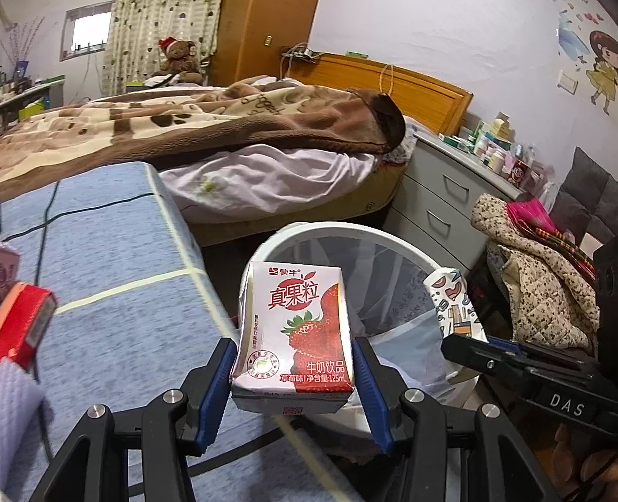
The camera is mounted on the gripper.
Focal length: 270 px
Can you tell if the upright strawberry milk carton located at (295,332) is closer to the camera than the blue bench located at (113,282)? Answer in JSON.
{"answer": true}

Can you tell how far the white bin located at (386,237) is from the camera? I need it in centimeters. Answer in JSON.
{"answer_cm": 32.6}

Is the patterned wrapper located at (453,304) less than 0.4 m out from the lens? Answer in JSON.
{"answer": true}

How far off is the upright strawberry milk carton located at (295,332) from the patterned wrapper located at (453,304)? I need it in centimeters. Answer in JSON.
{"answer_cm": 12.6}

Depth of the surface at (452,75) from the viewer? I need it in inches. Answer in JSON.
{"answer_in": 39.6}

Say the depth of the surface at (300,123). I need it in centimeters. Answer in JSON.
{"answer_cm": 77.8}

